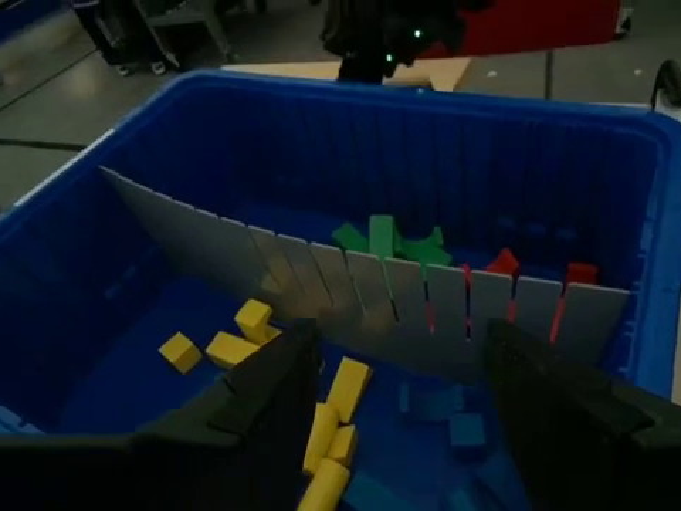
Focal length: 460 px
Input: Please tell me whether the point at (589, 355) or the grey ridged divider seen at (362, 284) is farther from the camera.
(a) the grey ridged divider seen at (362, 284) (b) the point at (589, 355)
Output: (a)
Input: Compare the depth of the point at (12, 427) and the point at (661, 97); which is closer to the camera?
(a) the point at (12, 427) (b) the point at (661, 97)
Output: (a)
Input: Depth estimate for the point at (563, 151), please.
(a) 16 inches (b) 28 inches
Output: (a)
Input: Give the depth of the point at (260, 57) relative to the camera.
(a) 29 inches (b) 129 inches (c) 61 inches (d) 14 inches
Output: (b)
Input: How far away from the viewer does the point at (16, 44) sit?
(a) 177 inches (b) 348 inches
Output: (a)
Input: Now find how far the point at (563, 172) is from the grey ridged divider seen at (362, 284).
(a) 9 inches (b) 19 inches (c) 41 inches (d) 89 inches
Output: (a)
